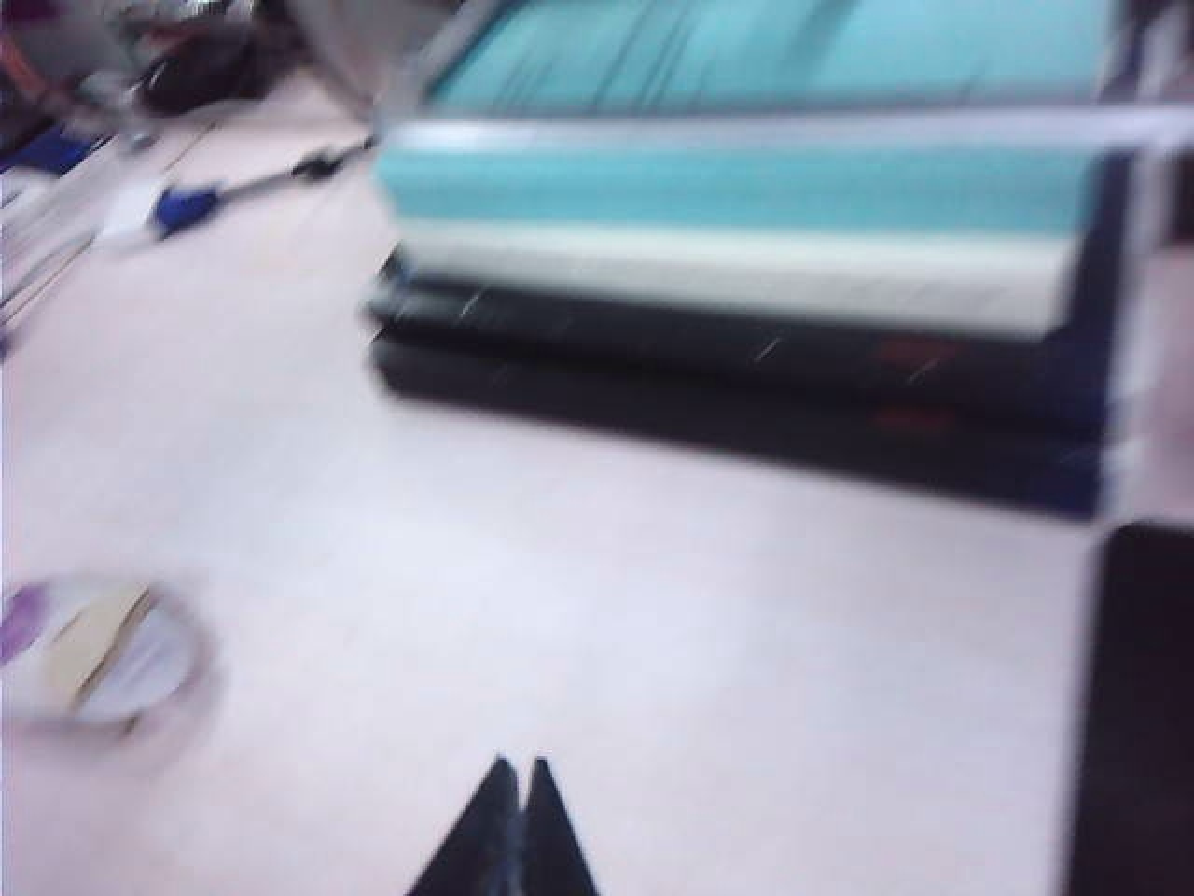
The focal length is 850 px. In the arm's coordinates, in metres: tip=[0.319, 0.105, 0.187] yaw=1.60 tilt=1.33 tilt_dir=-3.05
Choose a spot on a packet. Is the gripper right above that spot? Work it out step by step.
Packet: pixel (83, 656)
Spot straight below the gripper: below the picture
Gap right in the picture ~ -0.217 m
Gap up in the picture ~ 0.113 m
Picture right, in the arm's axes = (cos(yaw), sin(yaw)) = (cos(1.60), sin(1.60)) = (-0.029, 1.000)
Picture up, in the arm's axes = (-sin(yaw), cos(yaw)) = (-1.000, -0.029)
Move = gap right * picture right + gap up * picture up = -0.217 * (-0.029, 1.000) + 0.113 * (-1.000, -0.029) = (-0.107, -0.220) m
New position = tip + move = (0.319, 0.105) + (-0.107, -0.220) = (0.212, -0.115) m
Length of the move = sqrt((-0.107)**2 + (-0.220)**2) = 0.245 m
Lined up (within 0.02 m)? 0.245 >= 0.02, so no
